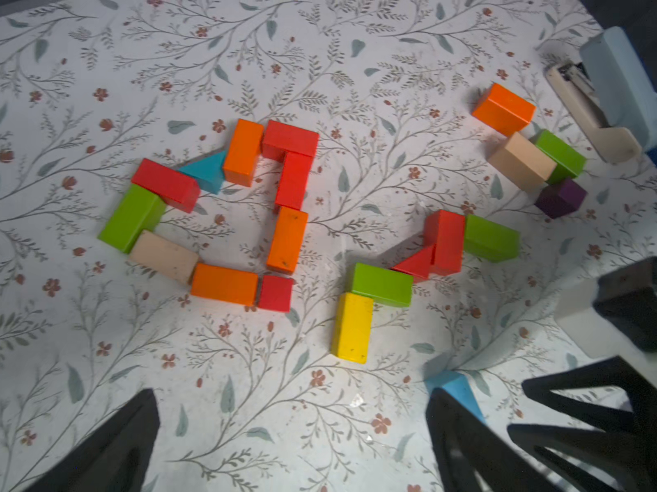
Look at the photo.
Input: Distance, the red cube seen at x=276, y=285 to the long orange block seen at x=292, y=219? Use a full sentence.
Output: A straight line from the red cube seen at x=276, y=285 to the long orange block seen at x=292, y=219 would be 6.5 cm long.
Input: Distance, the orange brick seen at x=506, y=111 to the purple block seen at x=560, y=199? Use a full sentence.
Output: A straight line from the orange brick seen at x=506, y=111 to the purple block seen at x=560, y=199 would be 11.6 cm long.
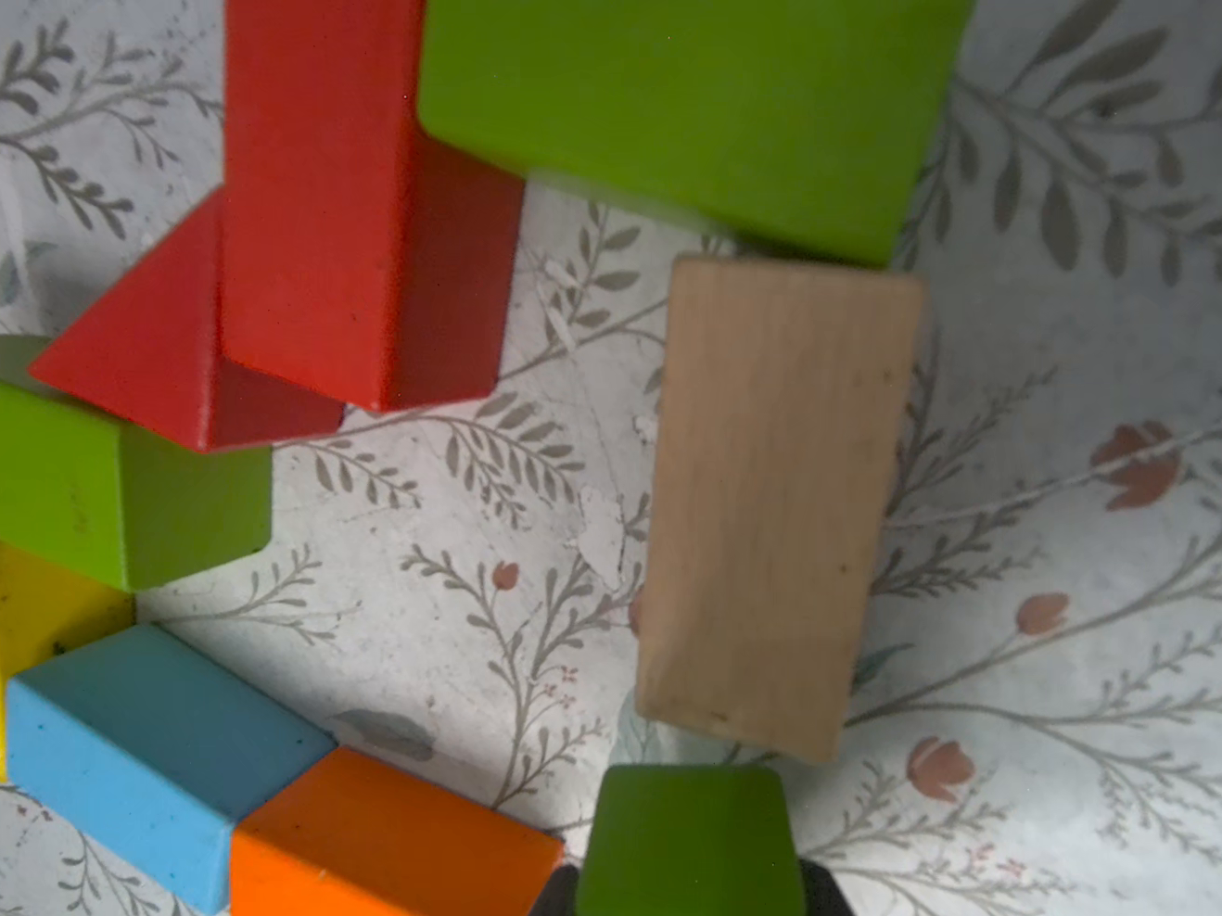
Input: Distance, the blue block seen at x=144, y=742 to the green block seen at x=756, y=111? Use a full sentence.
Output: A straight line from the blue block seen at x=144, y=742 to the green block seen at x=756, y=111 would be 15.8 cm long.
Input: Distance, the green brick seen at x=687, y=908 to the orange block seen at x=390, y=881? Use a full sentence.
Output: A straight line from the green brick seen at x=687, y=908 to the orange block seen at x=390, y=881 would be 7.4 cm long.
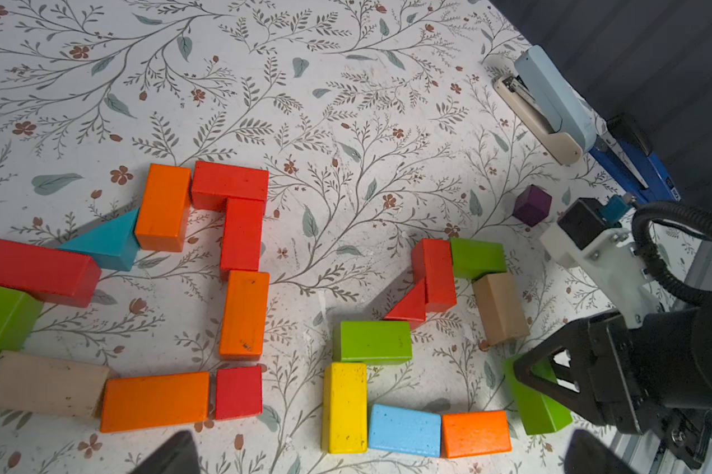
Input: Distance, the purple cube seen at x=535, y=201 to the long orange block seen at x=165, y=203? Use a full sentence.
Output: A straight line from the purple cube seen at x=535, y=201 to the long orange block seen at x=165, y=203 would be 36.8 cm long.
